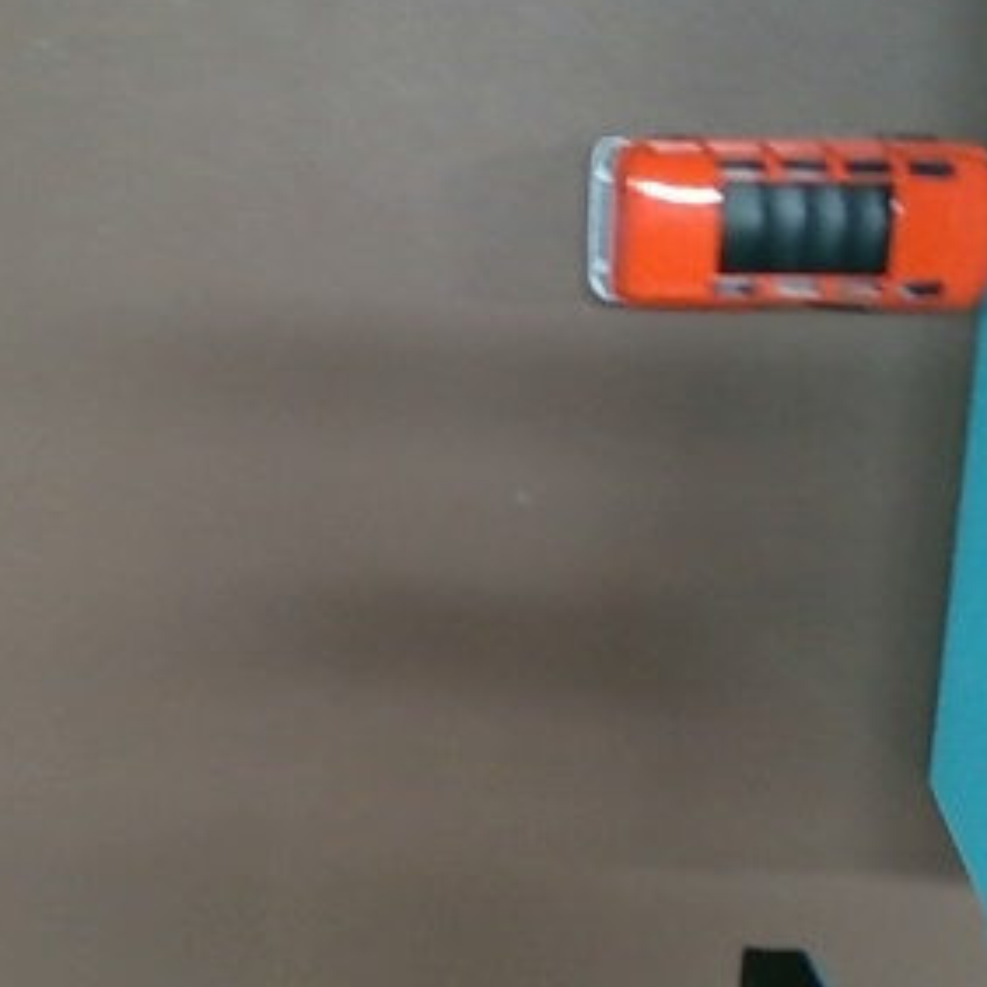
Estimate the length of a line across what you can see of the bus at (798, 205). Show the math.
Actual size ≈ 5.0 cm
Edges: (798, 138), (798, 309)
Size in pixels = 309 - 138 = 171 px
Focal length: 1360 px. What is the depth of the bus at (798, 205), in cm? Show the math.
Depth = focal length · actual size / size in pixels = 1360 · 5.0 / 171 = 39.8 cm
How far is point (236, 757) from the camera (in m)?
0.494
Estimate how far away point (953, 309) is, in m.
0.405
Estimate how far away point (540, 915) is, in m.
0.505
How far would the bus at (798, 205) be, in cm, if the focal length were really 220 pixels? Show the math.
Depth = focal length · actual size / size in pixels = 220 · 5.0 / 171 = 6.4 cm
